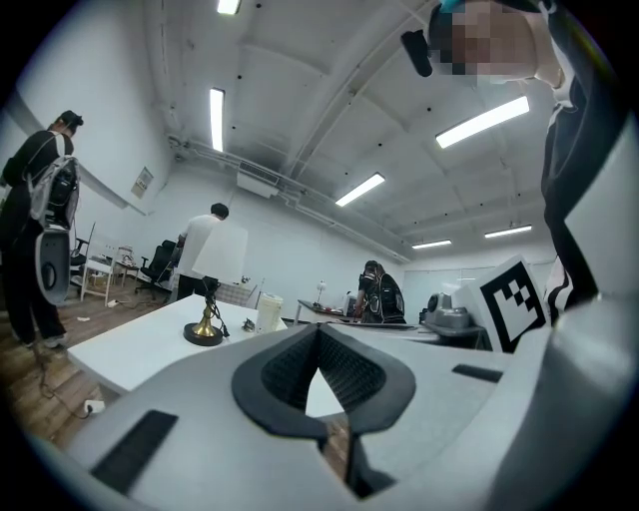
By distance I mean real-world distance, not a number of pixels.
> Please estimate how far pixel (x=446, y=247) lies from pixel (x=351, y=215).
3.52 m
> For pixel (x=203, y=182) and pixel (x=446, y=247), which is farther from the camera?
Pixel (x=446, y=247)
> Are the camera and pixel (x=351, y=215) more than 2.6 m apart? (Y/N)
Y
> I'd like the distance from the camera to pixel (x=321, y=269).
3.99 m
